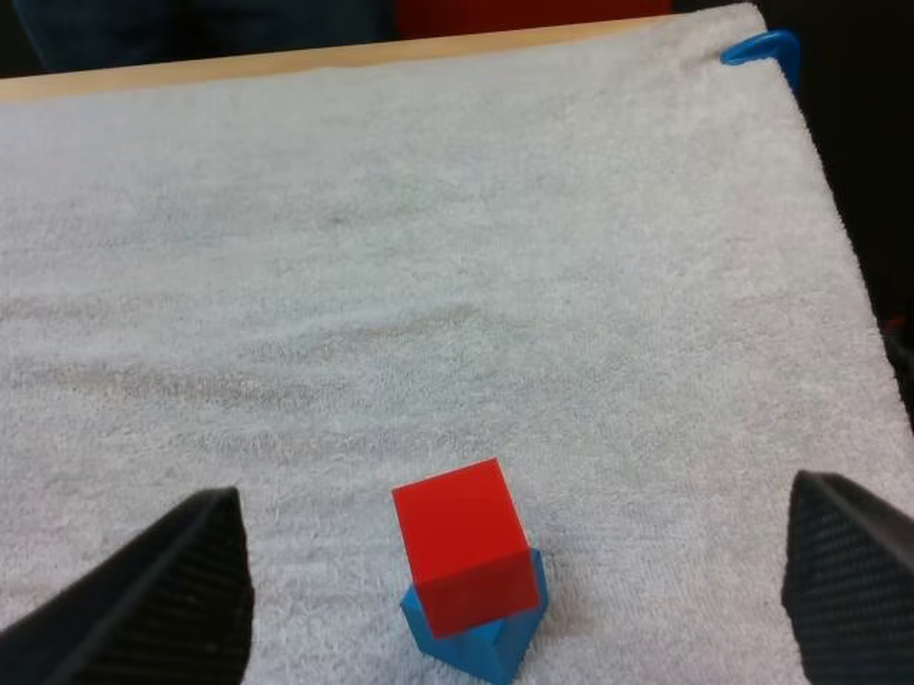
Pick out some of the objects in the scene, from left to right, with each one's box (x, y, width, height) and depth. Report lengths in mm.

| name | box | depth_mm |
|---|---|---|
| red cube | [393, 460, 145, 178] | 281 |
| blue cube | [401, 549, 147, 136] | 304 |
| blue plastic clip | [721, 30, 80, 63] | 587 |

